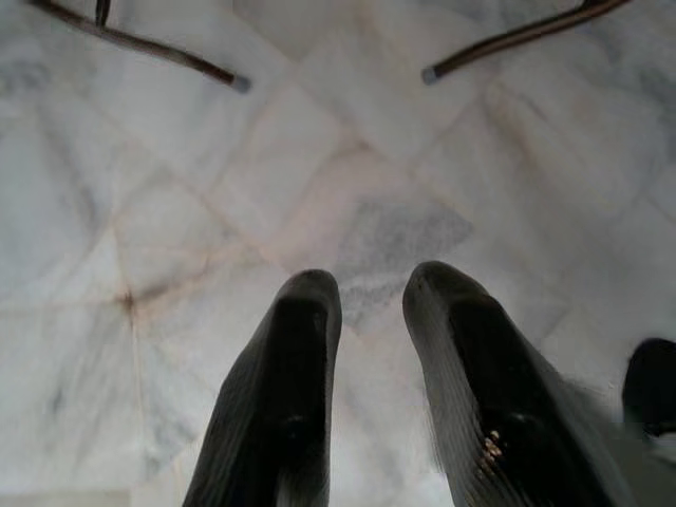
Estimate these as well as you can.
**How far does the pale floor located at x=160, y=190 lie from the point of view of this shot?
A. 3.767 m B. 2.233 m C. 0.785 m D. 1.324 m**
C.

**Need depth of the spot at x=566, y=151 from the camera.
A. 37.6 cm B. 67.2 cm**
B.

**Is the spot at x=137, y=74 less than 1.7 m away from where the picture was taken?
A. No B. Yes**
B.

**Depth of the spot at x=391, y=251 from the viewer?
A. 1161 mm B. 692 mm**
B.

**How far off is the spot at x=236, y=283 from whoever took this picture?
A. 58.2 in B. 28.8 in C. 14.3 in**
B.

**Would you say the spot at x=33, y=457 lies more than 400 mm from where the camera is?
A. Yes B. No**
A.

